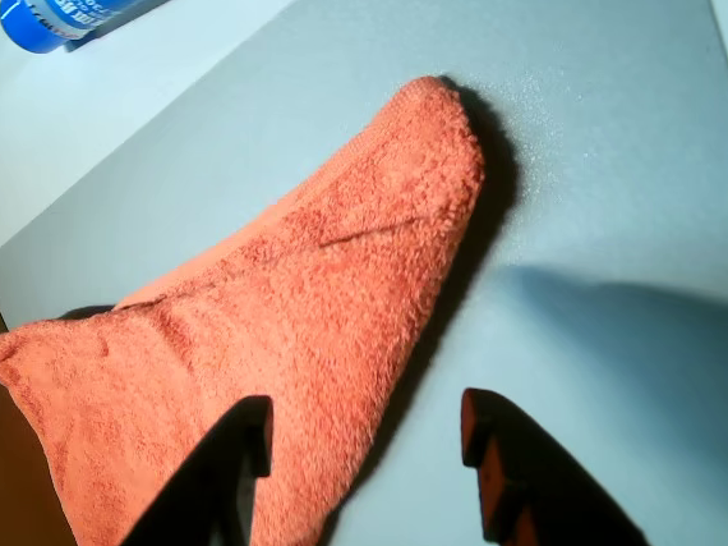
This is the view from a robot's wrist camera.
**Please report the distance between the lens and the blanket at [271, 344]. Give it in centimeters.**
23.9

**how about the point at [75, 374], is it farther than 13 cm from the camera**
Yes.

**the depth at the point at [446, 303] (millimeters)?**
234

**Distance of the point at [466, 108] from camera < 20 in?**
Yes.

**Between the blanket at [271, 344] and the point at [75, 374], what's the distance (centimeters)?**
11.0

